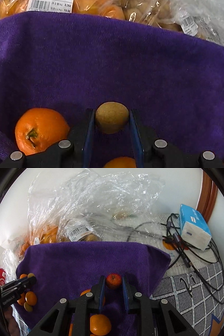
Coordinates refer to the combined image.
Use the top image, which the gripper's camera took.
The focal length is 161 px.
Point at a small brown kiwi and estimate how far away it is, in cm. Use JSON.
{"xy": [112, 118], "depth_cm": 11.3}
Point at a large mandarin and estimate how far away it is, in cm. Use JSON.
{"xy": [41, 130], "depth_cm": 8.7}
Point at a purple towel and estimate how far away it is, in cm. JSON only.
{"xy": [114, 61], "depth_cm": 16.0}
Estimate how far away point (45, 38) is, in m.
0.14
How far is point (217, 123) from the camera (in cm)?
14.9
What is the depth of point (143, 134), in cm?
8.6
